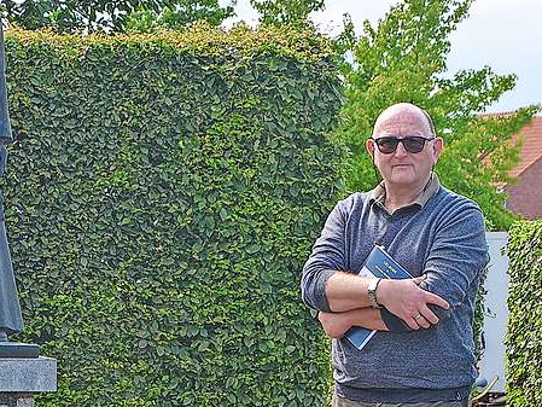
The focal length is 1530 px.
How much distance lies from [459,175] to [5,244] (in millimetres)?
18702

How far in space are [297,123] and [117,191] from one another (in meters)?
1.65

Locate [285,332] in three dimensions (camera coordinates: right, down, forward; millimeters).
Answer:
(122, 1098, 13014)

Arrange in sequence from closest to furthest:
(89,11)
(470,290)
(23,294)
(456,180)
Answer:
(470,290), (23,294), (89,11), (456,180)

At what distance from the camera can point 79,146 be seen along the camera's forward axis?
12.6m

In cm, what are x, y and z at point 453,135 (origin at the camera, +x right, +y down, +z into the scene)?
(328, -122, 2793)

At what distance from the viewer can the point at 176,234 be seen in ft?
42.1

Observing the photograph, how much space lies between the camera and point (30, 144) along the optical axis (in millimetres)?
12468

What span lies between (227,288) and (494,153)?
59.9 feet

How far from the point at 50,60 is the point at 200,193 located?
1.68 metres

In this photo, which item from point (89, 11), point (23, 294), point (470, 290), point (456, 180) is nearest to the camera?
point (470, 290)

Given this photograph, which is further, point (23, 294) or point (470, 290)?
point (23, 294)

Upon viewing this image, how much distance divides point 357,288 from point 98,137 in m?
7.57

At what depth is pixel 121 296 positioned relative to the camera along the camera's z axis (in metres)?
12.7

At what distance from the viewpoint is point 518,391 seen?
11.2 m

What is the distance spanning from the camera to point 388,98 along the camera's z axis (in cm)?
2608

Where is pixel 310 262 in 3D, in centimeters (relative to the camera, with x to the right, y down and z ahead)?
(15, 22, 564)

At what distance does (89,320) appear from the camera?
1262cm

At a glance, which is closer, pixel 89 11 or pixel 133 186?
pixel 133 186

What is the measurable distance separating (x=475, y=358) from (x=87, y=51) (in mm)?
7724

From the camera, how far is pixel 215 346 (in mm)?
12902

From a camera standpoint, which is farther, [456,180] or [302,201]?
[456,180]

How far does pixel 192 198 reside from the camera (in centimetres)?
1284
